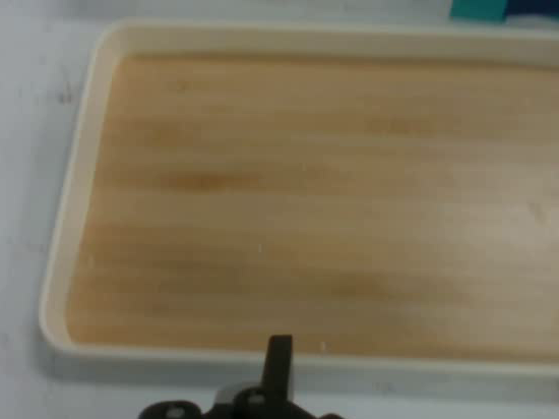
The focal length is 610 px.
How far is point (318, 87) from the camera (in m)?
0.36
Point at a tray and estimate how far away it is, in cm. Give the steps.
Location: (69, 254)
Opposite edges: (343, 373), (348, 29)
Span in pixels = sqrt((348 - 343)^2 + (373 - 29)^2) = 344 px
Physical span: about 19.4 cm
Depth = focal length * physical span / span in pixels = 610 * 19.4 / 344 = 34.4 cm
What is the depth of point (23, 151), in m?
0.35
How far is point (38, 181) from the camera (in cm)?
34.2
